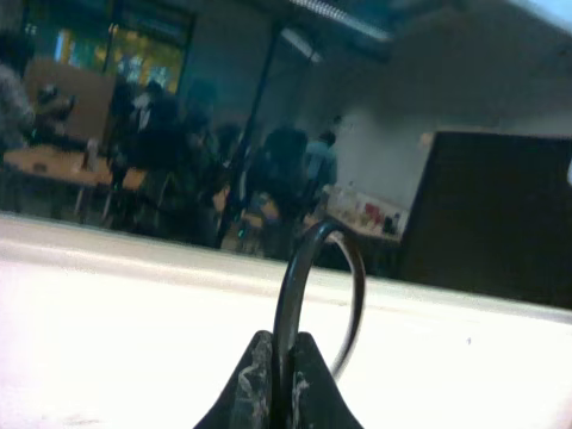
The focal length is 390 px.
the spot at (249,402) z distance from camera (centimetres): 6.1
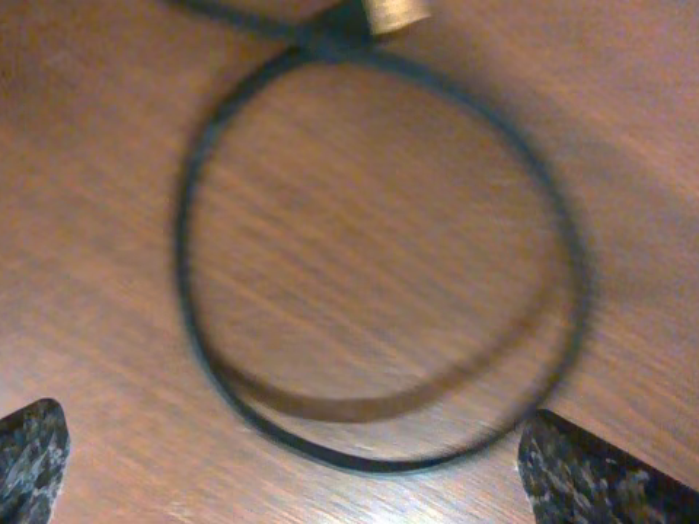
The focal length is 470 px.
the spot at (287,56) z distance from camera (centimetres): 15.3
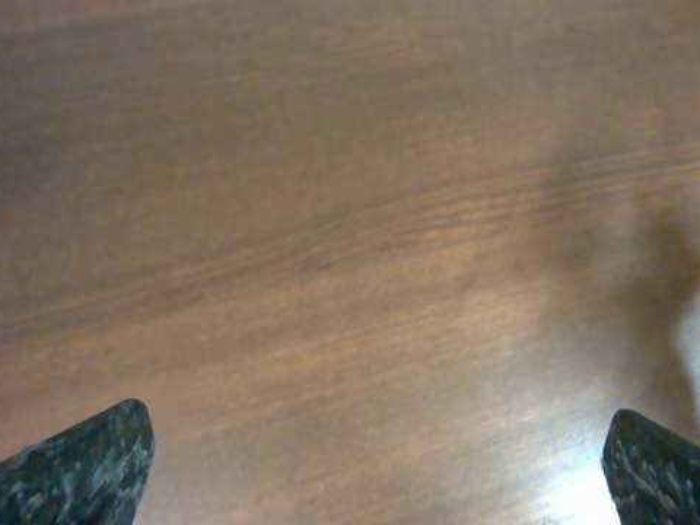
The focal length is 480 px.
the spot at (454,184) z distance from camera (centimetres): 42.5
